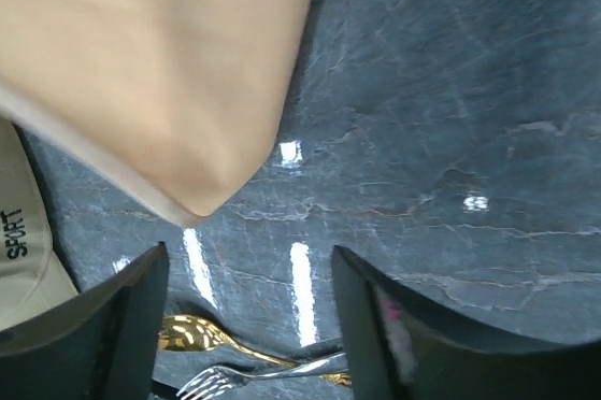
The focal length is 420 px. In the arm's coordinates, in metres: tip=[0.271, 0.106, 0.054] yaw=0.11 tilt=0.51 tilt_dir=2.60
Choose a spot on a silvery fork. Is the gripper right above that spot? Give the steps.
Silvery fork: at (215, 380)
Going straight down, the gripper lands at: (291, 195)
Error right in the picture ≈ -0.048 m
Error up in the picture ≈ -0.161 m
Picture right, in the arm's axes = (cos(yaw), sin(yaw)) = (cos(0.11), sin(0.11)) = (0.994, 0.110)
Picture up, in the arm's axes = (-sin(yaw), cos(yaw)) = (-0.110, 0.994)
Move = error right · picture right + error up · picture up = -0.048 · (0.994, 0.110) + (-0.161) · (-0.110, 0.994) = (-0.030, -0.165) m
Goal = tip + move = (0.271, 0.106) + (-0.030, -0.165) = (0.241, -0.059) m
Length of the move = √((-0.030)² + (-0.165)²) = 0.168 m
Lined up (within 0.02 m)? 0.168 ≥ 0.02, so no
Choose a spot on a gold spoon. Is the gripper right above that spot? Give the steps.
Gold spoon: at (188, 333)
Going straight down, the gripper lands at: (291, 195)
Error right in the picture ≈ -0.057 m
Error up in the picture ≈ -0.105 m
Picture right, in the arm's axes = (cos(yaw), sin(yaw)) = (cos(0.11), sin(0.11)) = (0.994, 0.110)
Picture up, in the arm's axes = (-sin(yaw), cos(yaw)) = (-0.110, 0.994)
Move = error right · picture right + error up · picture up = -0.057 · (0.994, 0.110) + (-0.105) · (-0.110, 0.994) = (-0.045, -0.111) m
Goal = tip + move = (0.271, 0.106) + (-0.045, -0.111) = (0.226, -0.005) m
Length of the move = √((-0.045)² + (-0.111)²) = 0.120 m
Lined up (within 0.02 m)? 0.120 ≥ 0.02, so no
